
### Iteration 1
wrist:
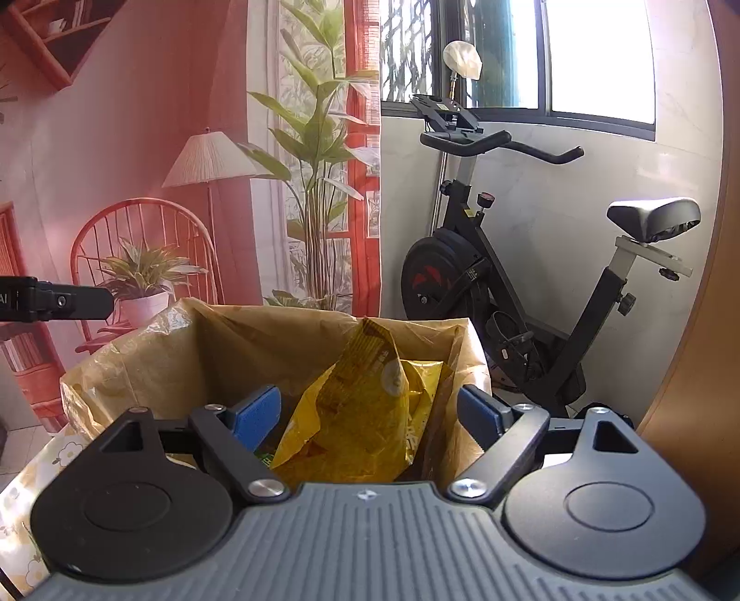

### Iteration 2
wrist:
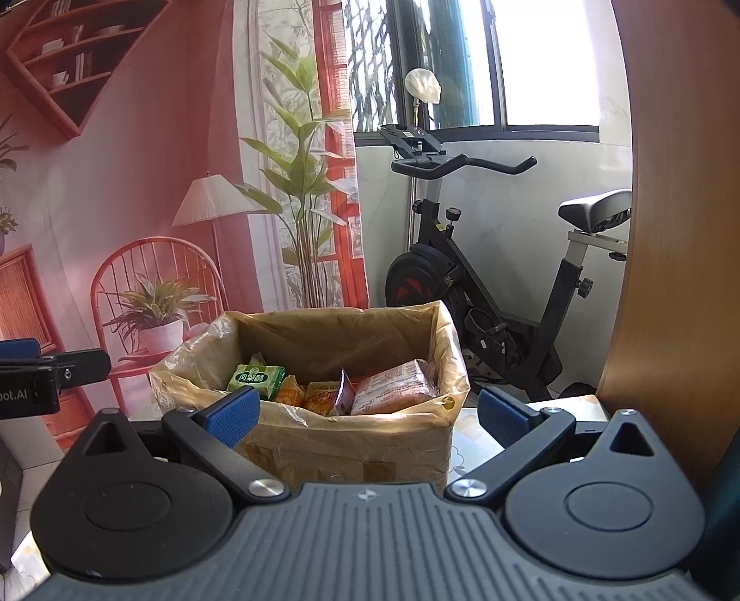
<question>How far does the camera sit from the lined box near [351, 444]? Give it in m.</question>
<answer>0.26</answer>
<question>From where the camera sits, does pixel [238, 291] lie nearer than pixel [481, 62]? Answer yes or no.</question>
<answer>Yes.</answer>
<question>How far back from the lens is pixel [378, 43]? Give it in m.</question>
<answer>1.42</answer>
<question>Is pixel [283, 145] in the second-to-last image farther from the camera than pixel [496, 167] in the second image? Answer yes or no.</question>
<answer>No.</answer>
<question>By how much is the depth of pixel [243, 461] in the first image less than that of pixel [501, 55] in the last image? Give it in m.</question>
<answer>1.06</answer>
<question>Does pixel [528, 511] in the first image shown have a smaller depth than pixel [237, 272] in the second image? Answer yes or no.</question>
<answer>Yes.</answer>
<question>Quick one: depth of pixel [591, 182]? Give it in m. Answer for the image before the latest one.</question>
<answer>0.85</answer>
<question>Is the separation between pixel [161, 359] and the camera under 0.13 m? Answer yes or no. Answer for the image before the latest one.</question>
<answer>No.</answer>
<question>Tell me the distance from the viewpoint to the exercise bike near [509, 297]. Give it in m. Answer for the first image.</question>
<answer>0.95</answer>
